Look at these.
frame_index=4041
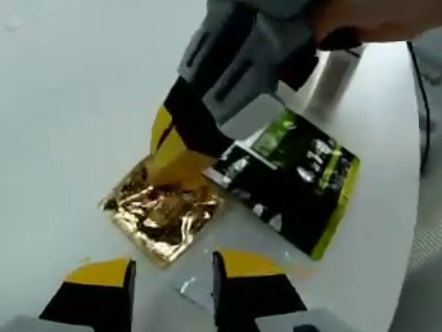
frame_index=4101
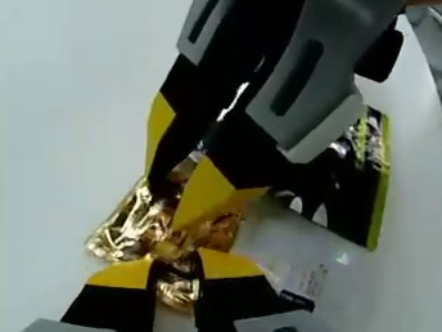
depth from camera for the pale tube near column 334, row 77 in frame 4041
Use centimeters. From the lens, the pale tube near column 334, row 77 in frame 4041 is about 23.0 cm away.
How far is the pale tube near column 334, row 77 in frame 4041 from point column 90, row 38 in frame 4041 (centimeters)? The pale tube near column 334, row 77 in frame 4041 and point column 90, row 38 in frame 4041 sit about 29.3 cm from each other.
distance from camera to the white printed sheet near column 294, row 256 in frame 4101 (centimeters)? Seen from the camera, the white printed sheet near column 294, row 256 in frame 4101 lies at a depth of 13.6 cm.
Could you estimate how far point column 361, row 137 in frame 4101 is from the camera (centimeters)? The range from the camera to point column 361, row 137 in frame 4101 is 18.2 cm.
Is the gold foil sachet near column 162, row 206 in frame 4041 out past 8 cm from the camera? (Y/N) Y
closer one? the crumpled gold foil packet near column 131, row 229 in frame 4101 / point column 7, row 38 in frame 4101 Between the crumpled gold foil packet near column 131, row 229 in frame 4101 and point column 7, row 38 in frame 4101, the one that comes first in depth is the crumpled gold foil packet near column 131, row 229 in frame 4101.
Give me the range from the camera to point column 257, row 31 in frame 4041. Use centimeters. Point column 257, row 31 in frame 4041 sits 12.0 cm from the camera.
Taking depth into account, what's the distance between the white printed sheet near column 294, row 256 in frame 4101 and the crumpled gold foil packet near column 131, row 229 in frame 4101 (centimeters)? The distance separating the white printed sheet near column 294, row 256 in frame 4101 and the crumpled gold foil packet near column 131, row 229 in frame 4101 is roughly 8.6 cm.
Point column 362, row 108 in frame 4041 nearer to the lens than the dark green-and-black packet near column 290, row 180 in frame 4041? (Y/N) N
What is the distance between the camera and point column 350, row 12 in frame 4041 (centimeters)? Point column 350, row 12 in frame 4041 is at a depth of 10.8 cm.
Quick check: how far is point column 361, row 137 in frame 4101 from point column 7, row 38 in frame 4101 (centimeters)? The direct distance between point column 361, row 137 in frame 4101 and point column 7, row 38 in frame 4101 works out to 37.9 cm.
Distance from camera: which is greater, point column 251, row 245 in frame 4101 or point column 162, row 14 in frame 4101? Of point column 251, row 245 in frame 4101 and point column 162, row 14 in frame 4101, the more distant from the viewpoint is point column 162, row 14 in frame 4101.
